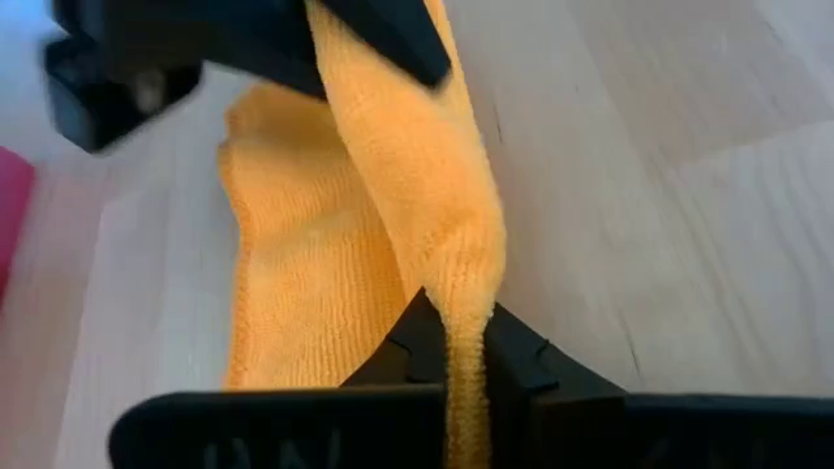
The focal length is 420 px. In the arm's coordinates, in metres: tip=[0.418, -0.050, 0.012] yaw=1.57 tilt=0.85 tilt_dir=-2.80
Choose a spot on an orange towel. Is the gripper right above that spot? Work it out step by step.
Orange towel: pixel (465, 325)
Going straight down, the gripper lands at: (476, 326)
Error right in the image ≈ 0.008 m, after correcting for the viewing angle (in raw pixels, the point is left of the landing spot)
Error up in the image ≈ -0.010 m
Image right, in the arm's axes = (cos(yaw), sin(yaw)) = (cos(1.57), sin(1.57)) = (0.001, 1.000)
Image up, in the arm's axes = (-sin(yaw), cos(yaw)) = (-1.000, 0.001)
Move = error right × image right + error up × image up = 0.008 × (0.001, 1.000) + (-0.010) × (-1.000, 0.001) = (0.010, 0.008) m
New position = tip + move = (0.418, -0.050) + (0.010, 0.008) = (0.428, -0.042) m
Length of the move = √(0.010² + 0.008²) = 0.013 m
Lined up (within 0.02 m)? 0.013 < 0.02, so yes
